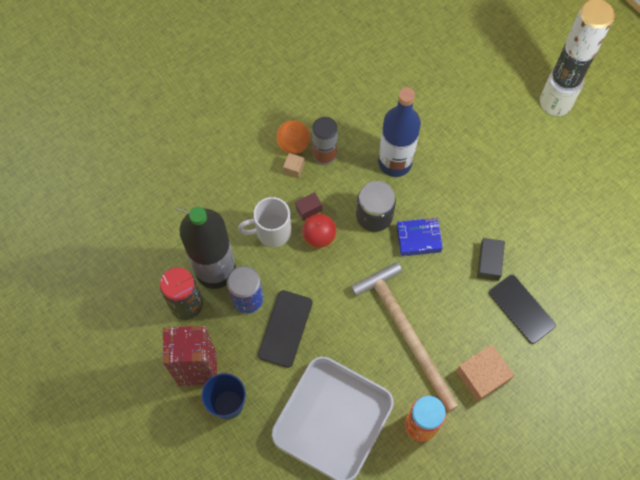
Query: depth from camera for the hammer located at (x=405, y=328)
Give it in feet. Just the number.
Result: 6.4
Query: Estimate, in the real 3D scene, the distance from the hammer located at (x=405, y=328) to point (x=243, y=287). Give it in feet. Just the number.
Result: 1.1
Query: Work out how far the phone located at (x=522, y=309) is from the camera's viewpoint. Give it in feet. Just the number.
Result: 6.5
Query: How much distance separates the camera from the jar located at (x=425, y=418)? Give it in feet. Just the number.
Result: 5.8
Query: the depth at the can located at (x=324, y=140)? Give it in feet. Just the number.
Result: 6.5
